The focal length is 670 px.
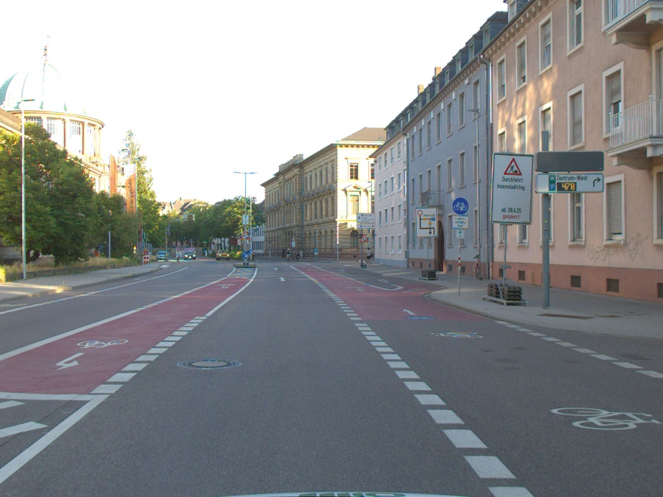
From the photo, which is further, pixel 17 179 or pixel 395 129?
pixel 395 129

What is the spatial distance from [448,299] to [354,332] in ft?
29.5

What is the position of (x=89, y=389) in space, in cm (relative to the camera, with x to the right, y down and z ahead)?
(-264, 147, 726)

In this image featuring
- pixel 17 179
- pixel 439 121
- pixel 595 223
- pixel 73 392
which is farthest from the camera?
pixel 439 121

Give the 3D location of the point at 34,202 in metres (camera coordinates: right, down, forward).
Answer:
(-16.26, -2.39, 36.23)

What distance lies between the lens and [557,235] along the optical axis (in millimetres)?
26683

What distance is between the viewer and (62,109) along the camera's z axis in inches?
3037

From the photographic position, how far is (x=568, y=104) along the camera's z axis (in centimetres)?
2546

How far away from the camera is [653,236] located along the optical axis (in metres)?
19.8

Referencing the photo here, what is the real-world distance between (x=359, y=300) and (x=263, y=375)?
1288 cm

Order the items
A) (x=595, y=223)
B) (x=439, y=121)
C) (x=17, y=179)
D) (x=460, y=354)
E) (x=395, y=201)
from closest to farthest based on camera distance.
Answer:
(x=460, y=354) < (x=595, y=223) < (x=17, y=179) < (x=439, y=121) < (x=395, y=201)

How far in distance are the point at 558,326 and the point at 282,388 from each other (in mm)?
8465

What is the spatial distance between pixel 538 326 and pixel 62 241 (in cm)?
3252

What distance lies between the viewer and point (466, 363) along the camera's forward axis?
921 centimetres

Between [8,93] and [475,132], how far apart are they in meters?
61.1

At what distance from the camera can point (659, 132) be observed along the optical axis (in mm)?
19436

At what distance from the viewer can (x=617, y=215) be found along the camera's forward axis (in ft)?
72.6

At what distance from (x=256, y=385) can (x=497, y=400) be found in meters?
2.63

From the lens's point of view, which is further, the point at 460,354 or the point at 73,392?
the point at 460,354

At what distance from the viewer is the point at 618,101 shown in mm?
22143

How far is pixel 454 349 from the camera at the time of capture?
10486mm

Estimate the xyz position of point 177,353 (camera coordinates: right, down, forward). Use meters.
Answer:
(-2.24, 1.46, 9.75)

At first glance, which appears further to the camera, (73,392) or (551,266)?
(551,266)
